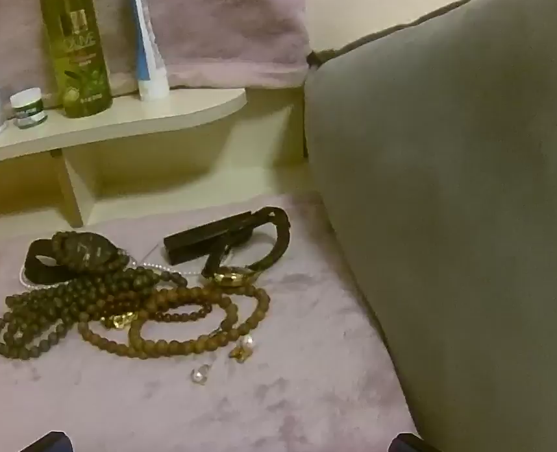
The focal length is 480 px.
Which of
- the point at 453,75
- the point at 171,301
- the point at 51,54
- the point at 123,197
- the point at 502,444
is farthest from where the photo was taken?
the point at 123,197

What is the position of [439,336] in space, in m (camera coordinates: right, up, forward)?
(0.088, -0.057, 0.248)

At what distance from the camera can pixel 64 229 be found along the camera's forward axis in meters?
0.443

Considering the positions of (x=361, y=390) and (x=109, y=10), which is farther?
(x=109, y=10)

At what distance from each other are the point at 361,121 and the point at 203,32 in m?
0.197

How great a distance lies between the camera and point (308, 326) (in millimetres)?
311

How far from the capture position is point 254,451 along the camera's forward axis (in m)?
0.235

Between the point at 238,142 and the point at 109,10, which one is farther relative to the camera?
the point at 238,142

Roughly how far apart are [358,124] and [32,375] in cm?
27.5

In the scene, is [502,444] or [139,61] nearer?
[502,444]

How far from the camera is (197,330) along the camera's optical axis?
12.31 inches

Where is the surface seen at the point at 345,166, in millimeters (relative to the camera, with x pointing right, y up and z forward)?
(48, 43, 343)

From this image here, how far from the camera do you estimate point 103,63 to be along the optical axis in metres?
0.408

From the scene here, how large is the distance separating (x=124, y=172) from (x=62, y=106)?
0.345ft

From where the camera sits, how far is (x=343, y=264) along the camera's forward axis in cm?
36.1

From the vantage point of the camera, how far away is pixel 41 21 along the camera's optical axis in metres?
0.400

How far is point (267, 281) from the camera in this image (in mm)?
352

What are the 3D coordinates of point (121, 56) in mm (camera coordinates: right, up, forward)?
(-143, 167, 429)

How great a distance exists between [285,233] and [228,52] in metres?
0.191

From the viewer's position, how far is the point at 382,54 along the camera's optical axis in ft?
1.050

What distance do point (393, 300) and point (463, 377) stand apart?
6.9 cm

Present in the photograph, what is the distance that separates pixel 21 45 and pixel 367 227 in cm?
36.6

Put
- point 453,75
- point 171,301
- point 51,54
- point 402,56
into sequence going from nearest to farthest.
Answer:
point 453,75 → point 402,56 → point 171,301 → point 51,54
